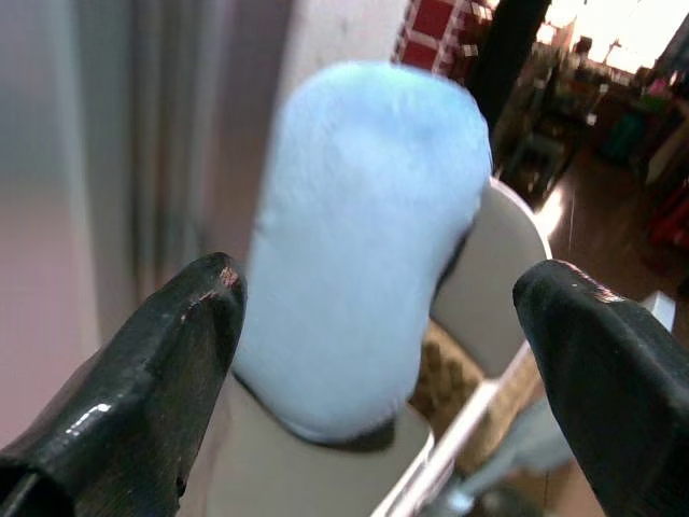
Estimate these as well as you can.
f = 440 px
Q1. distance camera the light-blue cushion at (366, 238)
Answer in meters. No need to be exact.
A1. Roughly 0.51 m from the viewpoint.

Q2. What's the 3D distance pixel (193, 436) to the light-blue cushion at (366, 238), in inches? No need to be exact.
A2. Approximately 17 in.

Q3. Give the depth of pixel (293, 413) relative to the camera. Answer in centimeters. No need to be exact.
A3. It's about 55 cm away.

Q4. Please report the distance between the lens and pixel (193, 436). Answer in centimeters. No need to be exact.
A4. Somewhere near 8 cm.

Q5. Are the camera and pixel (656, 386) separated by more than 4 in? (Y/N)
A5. N

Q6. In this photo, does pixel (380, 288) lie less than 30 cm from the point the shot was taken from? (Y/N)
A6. N

